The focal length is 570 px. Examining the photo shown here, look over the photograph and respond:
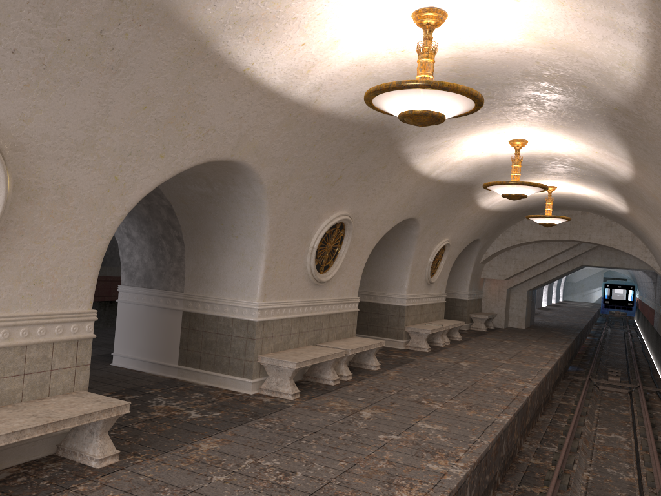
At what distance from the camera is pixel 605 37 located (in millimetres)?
4294

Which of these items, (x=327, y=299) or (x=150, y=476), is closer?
(x=150, y=476)

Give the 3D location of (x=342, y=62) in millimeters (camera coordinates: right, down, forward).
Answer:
(118, -1821, 5638)

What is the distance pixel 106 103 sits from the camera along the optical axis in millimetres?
4527

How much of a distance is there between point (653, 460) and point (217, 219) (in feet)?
25.7

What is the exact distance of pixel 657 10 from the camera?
3421 mm

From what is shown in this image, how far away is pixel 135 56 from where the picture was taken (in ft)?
14.3

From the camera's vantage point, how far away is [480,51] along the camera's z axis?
5583 mm

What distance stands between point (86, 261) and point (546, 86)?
198 inches

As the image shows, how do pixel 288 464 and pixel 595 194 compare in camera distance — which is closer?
pixel 288 464

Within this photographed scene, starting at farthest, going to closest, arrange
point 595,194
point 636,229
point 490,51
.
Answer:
point 636,229
point 595,194
point 490,51

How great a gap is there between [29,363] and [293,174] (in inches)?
146

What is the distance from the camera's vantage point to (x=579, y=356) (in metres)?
22.0

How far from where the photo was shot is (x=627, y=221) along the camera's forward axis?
15.0 metres

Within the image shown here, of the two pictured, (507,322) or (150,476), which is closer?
(150,476)

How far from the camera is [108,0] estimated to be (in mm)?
3828

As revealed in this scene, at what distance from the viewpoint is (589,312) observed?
35.1 meters

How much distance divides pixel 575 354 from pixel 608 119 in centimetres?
1714

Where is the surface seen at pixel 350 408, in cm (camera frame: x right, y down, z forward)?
(25, 204, 730)

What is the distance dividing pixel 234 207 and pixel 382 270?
6.41 meters

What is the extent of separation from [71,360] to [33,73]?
8.17ft

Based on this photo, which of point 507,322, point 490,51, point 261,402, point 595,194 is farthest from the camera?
point 507,322

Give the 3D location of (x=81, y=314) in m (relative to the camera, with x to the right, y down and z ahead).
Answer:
(-2.24, 0.59, 5.14)
